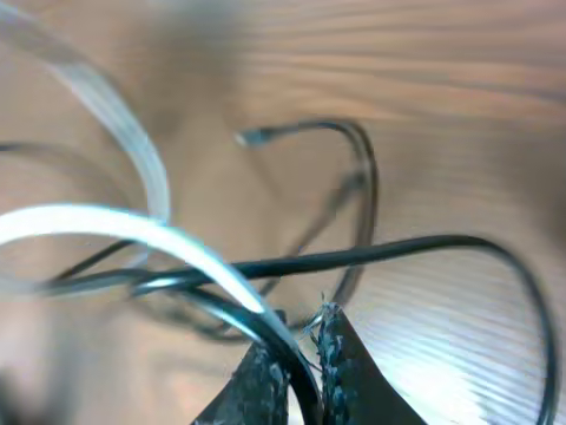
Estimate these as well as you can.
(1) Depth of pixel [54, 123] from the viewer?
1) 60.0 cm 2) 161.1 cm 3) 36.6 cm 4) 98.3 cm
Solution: 1
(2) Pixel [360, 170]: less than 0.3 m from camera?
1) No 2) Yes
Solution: 2
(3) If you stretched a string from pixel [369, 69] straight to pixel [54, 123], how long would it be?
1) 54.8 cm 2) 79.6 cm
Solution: 1
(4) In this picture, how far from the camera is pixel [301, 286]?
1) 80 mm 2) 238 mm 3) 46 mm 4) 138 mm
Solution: 2
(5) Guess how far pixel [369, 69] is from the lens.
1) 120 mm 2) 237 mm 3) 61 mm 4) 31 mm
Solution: 2
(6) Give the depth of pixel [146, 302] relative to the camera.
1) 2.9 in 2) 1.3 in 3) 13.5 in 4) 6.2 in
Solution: 3
